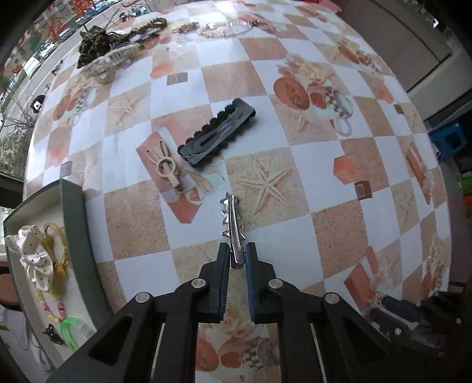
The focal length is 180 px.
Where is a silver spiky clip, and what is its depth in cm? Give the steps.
Location: (233, 233)
Opposite edges: (225, 196), (240, 268)
Apparent size = sqrt((240 - 225)^2 + (268 - 196)^2) = 74 px
Actual size: about 5.8 cm
Distance = focal length * actual size / apparent size = 180 * 5.8 / 74 = 14.1 cm
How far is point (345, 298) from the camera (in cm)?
14.7
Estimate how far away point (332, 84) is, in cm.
18.5
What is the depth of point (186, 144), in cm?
15.4
